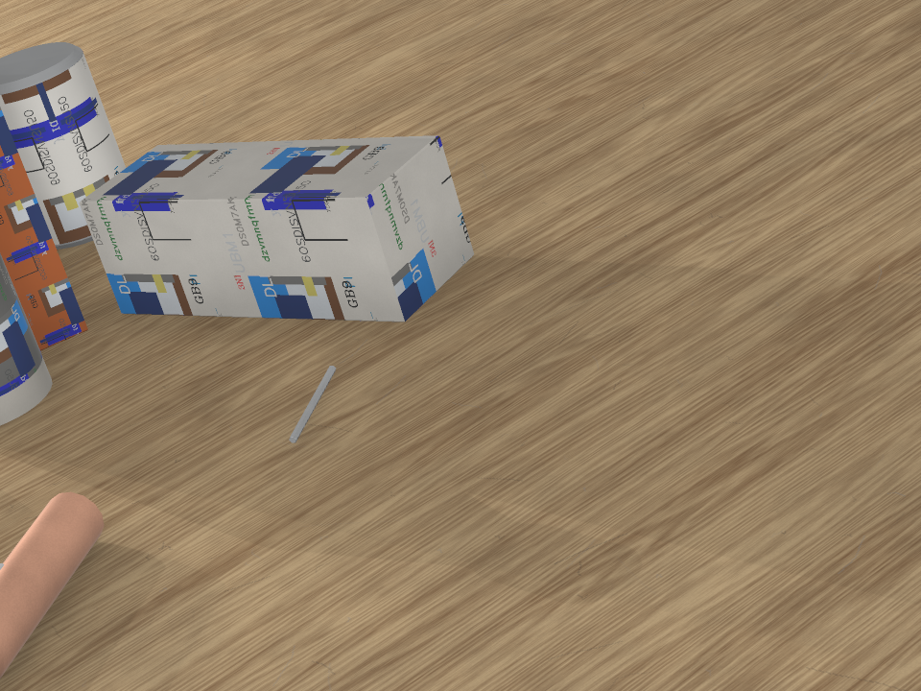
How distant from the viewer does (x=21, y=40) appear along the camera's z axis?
5.592 ft

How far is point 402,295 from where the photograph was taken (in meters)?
1.001

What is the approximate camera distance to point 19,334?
3.363 ft

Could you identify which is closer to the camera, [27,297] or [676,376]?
[676,376]

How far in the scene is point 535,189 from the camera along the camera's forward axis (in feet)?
3.648

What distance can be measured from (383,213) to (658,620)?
0.328 metres

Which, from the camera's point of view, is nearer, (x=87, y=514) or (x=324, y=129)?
(x=87, y=514)

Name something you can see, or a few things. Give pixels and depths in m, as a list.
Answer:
- box [281, 228]: 1.014 m
- can [59, 133]: 1.194 m

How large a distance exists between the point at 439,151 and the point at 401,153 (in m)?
0.022

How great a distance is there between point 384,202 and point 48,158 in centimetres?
30.1

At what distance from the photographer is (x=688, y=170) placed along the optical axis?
1079 millimetres

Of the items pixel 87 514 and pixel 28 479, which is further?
pixel 28 479

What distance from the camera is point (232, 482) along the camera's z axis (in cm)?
90.4

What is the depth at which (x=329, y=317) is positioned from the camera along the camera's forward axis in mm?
1030

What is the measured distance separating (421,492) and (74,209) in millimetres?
448

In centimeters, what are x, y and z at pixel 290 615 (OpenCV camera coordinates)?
(-6.8, 10.7, 79.3)

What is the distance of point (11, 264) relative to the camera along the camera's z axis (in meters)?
1.074

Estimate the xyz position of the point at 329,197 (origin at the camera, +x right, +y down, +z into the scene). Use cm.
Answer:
(-6.5, -7.3, 98.7)
